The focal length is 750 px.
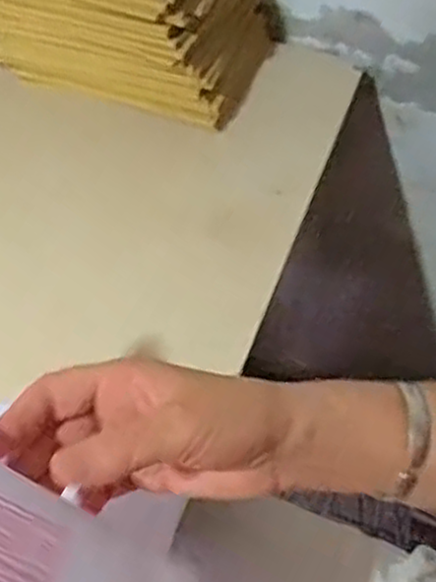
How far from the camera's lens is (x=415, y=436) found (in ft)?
1.20

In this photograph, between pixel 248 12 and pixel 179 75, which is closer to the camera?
pixel 179 75

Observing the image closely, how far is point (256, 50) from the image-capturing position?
722 mm

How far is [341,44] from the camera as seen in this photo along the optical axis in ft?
2.32

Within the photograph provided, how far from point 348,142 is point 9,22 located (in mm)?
362

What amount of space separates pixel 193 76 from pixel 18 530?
0.40 meters

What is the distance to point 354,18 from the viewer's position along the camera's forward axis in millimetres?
678

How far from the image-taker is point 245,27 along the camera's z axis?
705 mm

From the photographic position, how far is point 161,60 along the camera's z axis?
1.957 ft

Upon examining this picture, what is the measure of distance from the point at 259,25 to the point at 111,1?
18.2 centimetres

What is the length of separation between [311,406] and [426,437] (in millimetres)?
62

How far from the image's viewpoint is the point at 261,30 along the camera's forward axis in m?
0.71

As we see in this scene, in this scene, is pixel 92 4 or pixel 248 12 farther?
pixel 248 12

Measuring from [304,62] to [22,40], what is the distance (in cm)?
25.2

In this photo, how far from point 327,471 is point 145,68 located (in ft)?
1.25

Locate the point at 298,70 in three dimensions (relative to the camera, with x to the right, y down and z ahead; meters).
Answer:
(0.073, -0.200, 0.696)

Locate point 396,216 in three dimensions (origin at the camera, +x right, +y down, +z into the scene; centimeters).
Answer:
(20.4, -8.5, 86.9)

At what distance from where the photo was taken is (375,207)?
86.6cm

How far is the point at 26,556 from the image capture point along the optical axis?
0.996 feet

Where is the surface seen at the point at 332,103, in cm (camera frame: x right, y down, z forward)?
(10.1, -16.4, 67.5)
